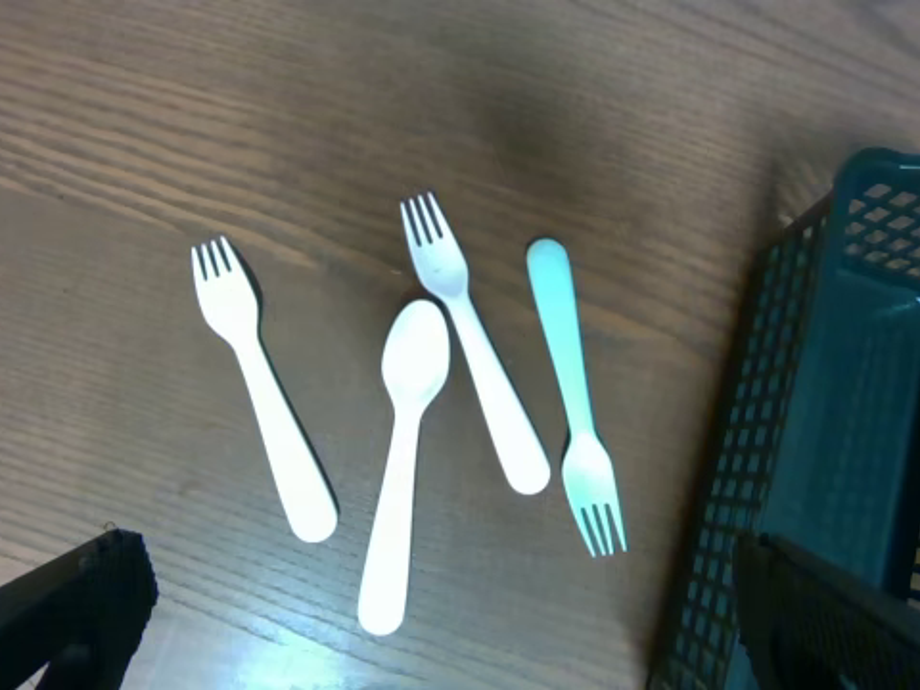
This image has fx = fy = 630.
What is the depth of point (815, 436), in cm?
32.2
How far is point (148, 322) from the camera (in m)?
0.310
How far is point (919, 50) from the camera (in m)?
0.370
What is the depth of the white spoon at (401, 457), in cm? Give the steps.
True size ~ 16.2 cm
Edge pixels: (376, 633), (424, 301)
Size in the image = sqrt((424 - 376)**2 + (633 - 301)**2) = 335 px
Depth = focal length * true size / size in the image = 630 * 16.2 / 335 = 30.5 cm
